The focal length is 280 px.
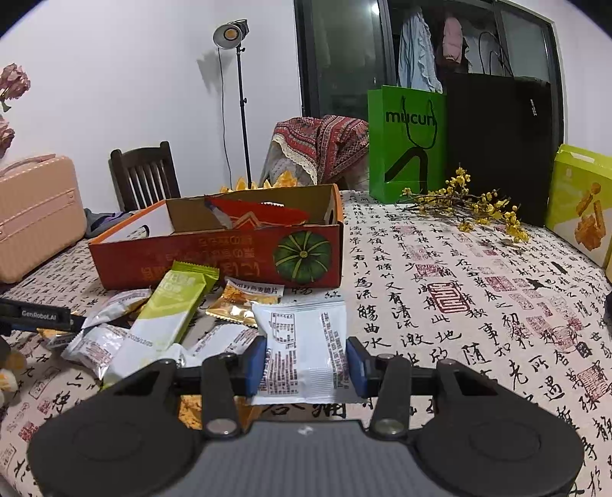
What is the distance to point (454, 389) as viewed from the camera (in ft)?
0.226

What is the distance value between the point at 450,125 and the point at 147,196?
1133 mm

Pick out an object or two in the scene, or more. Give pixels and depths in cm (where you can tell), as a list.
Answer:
- green paper bag [406,145]: 55.6 cm
- dark chair [145,176]: 103.1 cm
- yellow-green box [581,203]
- white snack packet [302,337]: 13.7 cm
- black bag [497,145]: 46.0 cm
- pink suitcase [34,214]

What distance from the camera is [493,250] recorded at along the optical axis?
368mm

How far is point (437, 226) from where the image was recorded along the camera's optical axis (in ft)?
1.496

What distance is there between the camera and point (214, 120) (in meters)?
1.709

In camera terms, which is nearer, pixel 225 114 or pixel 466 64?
pixel 225 114

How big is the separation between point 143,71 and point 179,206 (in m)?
1.028

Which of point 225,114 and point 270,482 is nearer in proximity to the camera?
point 270,482

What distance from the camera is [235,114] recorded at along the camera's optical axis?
5.358ft

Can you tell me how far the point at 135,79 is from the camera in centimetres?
85.3

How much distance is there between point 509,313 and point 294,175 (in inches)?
42.86

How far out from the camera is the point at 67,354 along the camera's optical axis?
0.192m

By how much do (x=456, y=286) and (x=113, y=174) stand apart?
1.147 m

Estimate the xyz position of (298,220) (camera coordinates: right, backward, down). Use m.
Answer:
(-0.008, -0.266, -0.052)

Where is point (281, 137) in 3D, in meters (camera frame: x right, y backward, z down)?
(-0.117, -1.200, -0.639)

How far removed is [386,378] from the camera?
0.264 ft

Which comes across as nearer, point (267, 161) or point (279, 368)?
point (279, 368)
